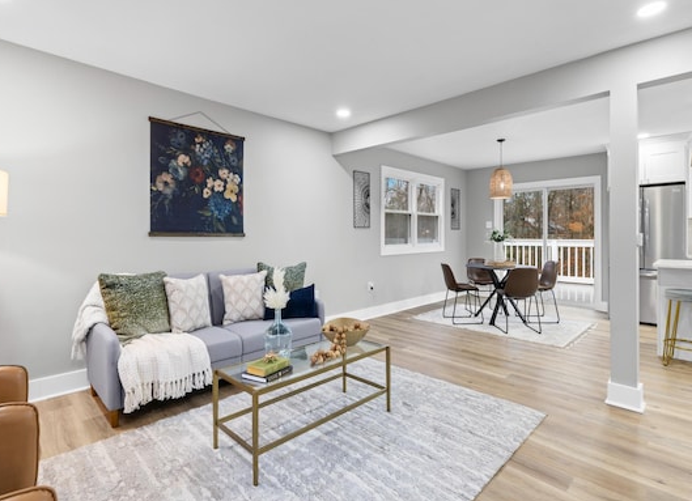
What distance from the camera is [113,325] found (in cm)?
280

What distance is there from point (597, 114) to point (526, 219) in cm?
313

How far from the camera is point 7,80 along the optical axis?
2773 millimetres

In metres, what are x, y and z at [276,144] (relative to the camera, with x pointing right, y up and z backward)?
(-0.80, 1.23, -4.39)

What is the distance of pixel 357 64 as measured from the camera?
3029mm

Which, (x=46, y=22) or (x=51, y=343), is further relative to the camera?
(x=51, y=343)

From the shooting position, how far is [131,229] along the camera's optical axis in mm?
3345

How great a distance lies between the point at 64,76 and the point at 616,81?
4.16 m

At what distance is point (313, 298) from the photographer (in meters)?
3.68

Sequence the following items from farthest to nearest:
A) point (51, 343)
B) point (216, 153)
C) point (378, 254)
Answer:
point (378, 254), point (216, 153), point (51, 343)

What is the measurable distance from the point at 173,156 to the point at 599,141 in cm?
563

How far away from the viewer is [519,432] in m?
2.33

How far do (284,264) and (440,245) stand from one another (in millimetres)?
3586

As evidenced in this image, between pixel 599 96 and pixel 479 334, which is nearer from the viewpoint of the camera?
pixel 599 96

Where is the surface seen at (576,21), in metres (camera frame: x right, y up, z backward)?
(1.48, 1.47, -2.36)

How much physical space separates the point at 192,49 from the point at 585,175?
6.13 meters

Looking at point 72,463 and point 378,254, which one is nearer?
point 72,463

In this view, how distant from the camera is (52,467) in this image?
2062 mm

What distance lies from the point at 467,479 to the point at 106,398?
2.22 metres

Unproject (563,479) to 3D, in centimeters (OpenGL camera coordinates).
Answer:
(110, -116, -189)

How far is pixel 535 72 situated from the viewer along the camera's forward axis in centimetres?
306

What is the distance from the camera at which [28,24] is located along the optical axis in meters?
2.51

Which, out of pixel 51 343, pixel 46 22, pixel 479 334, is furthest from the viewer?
pixel 479 334
